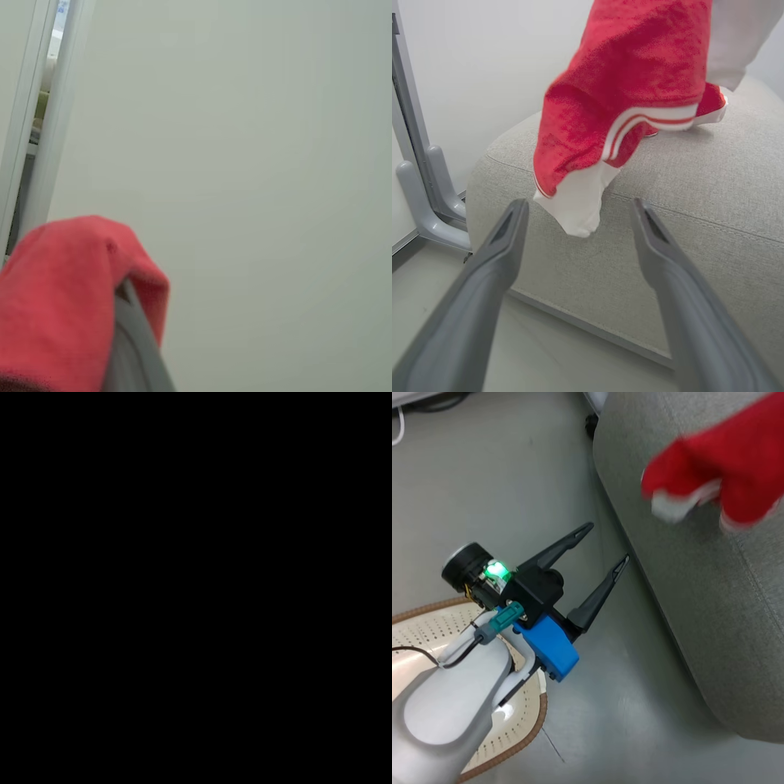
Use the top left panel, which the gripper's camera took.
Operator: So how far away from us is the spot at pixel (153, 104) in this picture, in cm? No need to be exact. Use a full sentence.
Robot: From where the picture was taken, the spot at pixel (153, 104) is about 63 centimeters away.
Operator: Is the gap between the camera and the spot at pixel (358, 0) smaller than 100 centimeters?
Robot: yep
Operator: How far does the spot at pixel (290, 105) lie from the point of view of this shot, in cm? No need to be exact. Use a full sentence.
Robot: The depth of the spot at pixel (290, 105) is 78 centimeters.
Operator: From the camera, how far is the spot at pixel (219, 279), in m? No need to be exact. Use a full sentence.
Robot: Relative to the camera, the spot at pixel (219, 279) sits at a depth of 0.74 meters.
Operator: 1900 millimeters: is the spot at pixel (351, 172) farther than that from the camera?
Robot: nope
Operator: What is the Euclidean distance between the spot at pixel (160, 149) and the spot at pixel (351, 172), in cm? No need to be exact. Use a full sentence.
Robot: In the real scene, the spot at pixel (160, 149) and the spot at pixel (351, 172) are separated by 44 centimeters, point to point.
